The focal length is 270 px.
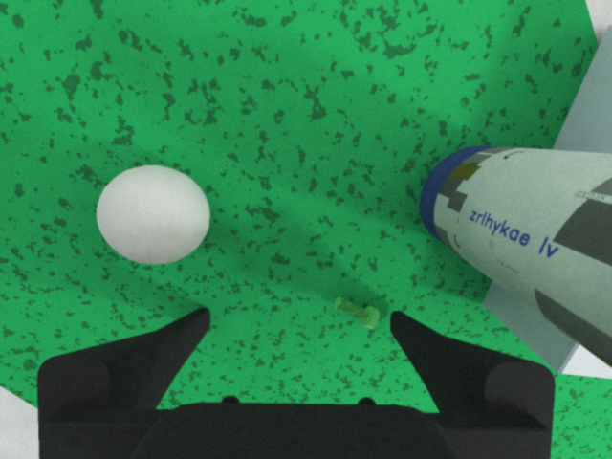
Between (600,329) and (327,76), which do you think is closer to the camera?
(600,329)

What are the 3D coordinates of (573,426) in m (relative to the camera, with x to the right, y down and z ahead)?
(0.196, 0.145, 0.198)

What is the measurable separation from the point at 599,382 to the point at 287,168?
254mm

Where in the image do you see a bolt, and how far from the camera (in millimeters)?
(365, 315), 147 millimeters

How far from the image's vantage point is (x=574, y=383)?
18.3cm

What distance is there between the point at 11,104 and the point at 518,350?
0.293 m

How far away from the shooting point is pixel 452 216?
0.106 meters

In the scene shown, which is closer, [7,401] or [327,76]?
[327,76]

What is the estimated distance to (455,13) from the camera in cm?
10.9

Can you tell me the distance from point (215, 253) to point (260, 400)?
0.106m

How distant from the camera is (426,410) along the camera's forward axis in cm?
18.5

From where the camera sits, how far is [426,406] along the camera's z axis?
0.184 metres

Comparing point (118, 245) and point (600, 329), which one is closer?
point (600, 329)

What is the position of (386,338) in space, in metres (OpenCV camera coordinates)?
(0.049, 0.066, 0.163)

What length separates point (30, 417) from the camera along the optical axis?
0.172 m

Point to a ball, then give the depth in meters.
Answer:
(153,214), 0.092 meters

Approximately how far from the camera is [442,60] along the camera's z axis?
0.114 m

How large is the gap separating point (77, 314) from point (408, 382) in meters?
0.200

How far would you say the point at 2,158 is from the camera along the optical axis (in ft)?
0.390
